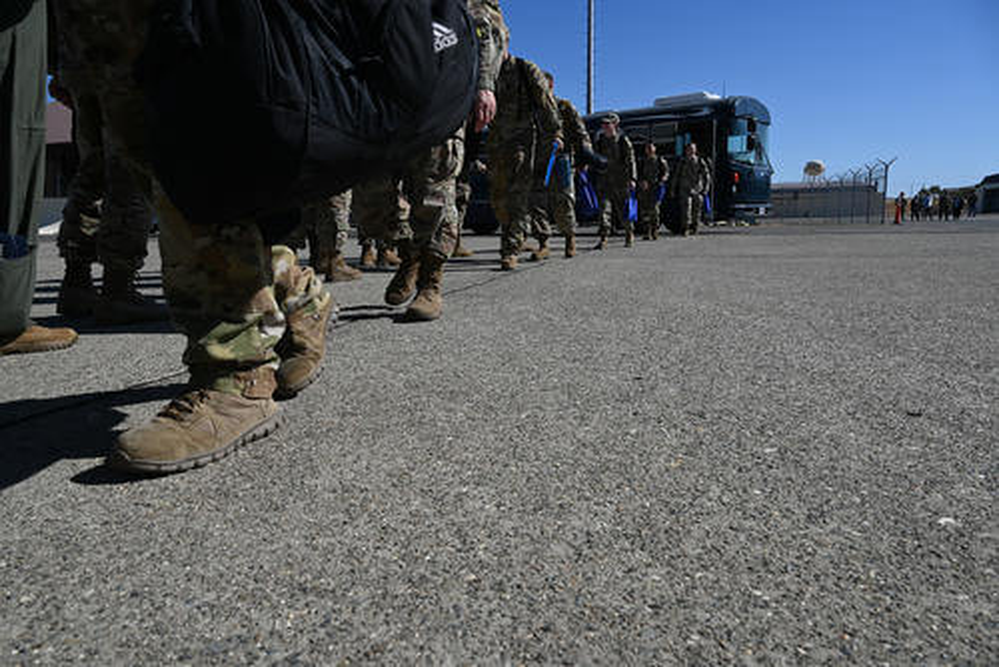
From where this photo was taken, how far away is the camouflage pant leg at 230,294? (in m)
1.70 metres.

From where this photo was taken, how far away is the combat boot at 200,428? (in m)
1.66 metres.

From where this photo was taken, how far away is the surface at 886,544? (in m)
1.40 metres.

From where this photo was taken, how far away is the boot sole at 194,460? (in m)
1.64 metres.

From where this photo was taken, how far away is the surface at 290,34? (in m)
1.51 metres.

